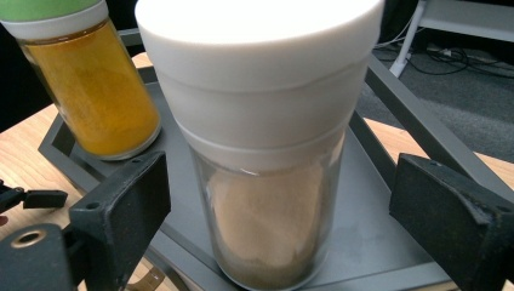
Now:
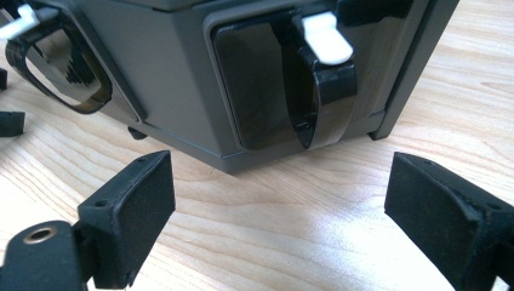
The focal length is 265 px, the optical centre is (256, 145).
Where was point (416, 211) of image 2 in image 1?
on the gripper
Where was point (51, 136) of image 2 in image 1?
hidden
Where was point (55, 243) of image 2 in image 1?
on the gripper
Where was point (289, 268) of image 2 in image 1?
out of view
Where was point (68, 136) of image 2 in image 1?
hidden
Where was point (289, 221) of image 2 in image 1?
out of view
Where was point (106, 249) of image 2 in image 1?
on the gripper
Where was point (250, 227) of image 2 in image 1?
out of view
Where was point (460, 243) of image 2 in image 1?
on the gripper
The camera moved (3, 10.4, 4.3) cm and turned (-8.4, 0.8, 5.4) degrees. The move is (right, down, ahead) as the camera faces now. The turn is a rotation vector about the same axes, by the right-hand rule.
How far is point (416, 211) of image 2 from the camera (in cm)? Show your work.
Same point in image 1: it moves with the camera, so can't triangulate
Estimated depth ~ 8.1 cm
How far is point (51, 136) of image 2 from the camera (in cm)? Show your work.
Same point in image 1: hidden, so can't triangulate
Estimated depth ~ 22.3 cm
